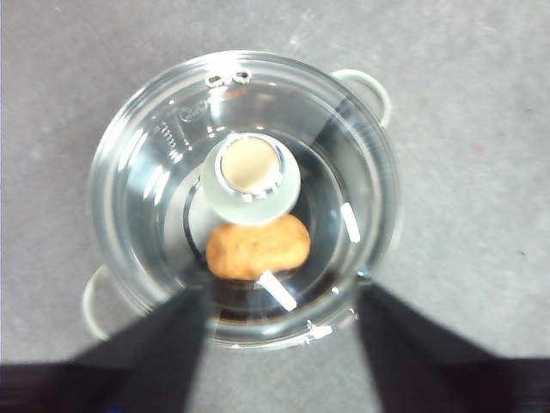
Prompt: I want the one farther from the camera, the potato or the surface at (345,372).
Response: surface at (345,372)

